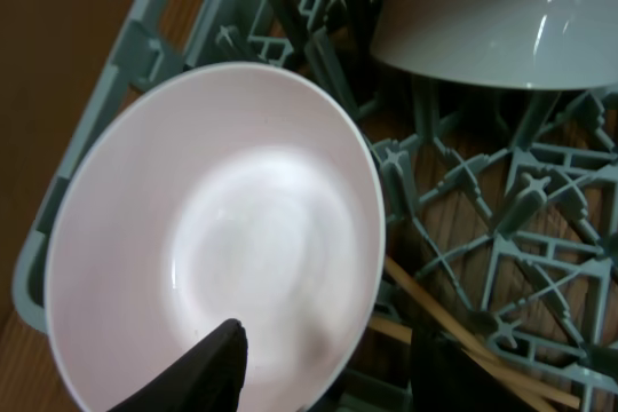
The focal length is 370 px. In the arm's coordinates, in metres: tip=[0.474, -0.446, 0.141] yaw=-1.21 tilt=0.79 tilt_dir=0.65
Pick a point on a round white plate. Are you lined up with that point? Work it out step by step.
Round white plate: pixel (220, 224)
Going straight down, the gripper lands at: (377, 330)
Gap right in the image ≈ -0.062 m
Gap up in the image ≈ 0.045 m
Image right, in the arm's axes = (cos(yaw), sin(yaw)) = (cos(-1.21), sin(-1.21)) = (0.353, -0.936)
Image up, in the arm's axes = (-sin(yaw), cos(yaw)) = (0.936, 0.353)
Move = gap right × image right + gap up × image up = -0.062 × (0.353, -0.936) + 0.045 × (0.936, 0.353) = (0.020, 0.074) m
Target = tip + move = (0.474, -0.446) + (0.020, 0.074) = (0.494, -0.372) m
Length of the move = √(0.020² + 0.074²) = 0.077 m
Lined up (within 0.02 m)? 0.077 ≥ 0.02, so no
